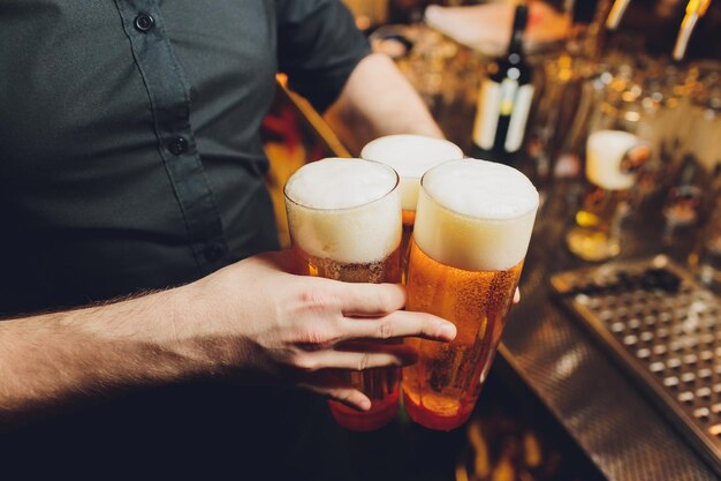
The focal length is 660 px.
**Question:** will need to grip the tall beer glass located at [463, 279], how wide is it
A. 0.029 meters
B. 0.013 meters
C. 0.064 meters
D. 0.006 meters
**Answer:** C.

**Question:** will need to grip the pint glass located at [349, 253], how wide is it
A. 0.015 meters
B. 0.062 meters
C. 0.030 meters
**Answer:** B.

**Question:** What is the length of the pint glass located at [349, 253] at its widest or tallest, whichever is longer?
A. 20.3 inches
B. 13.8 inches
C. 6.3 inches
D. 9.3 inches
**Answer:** C.

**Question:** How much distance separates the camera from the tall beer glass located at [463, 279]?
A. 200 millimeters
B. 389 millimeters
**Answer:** B.

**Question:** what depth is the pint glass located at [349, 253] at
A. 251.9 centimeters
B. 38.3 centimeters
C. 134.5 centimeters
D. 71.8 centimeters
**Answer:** B.

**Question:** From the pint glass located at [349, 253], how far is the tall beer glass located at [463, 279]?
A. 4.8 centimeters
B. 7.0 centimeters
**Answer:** B.

